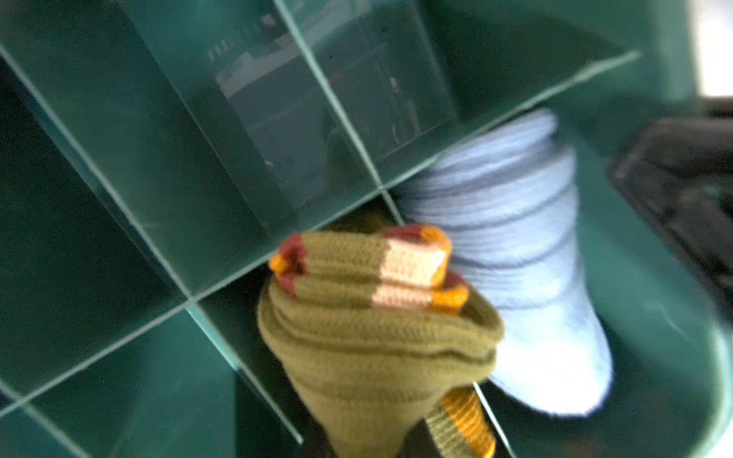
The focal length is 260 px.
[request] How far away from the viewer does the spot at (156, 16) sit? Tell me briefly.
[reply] The depth of the spot at (156, 16) is 0.108 m.
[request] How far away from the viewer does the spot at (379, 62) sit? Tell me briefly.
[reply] The depth of the spot at (379, 62) is 0.118 m.
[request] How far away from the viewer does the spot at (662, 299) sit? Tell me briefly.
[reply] The depth of the spot at (662, 299) is 0.071 m.
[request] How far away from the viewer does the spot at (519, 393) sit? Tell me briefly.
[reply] The depth of the spot at (519, 393) is 0.088 m.
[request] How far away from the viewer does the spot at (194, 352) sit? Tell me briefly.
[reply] The depth of the spot at (194, 352) is 0.134 m.
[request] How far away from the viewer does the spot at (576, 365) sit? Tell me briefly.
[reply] The depth of the spot at (576, 365) is 0.079 m.
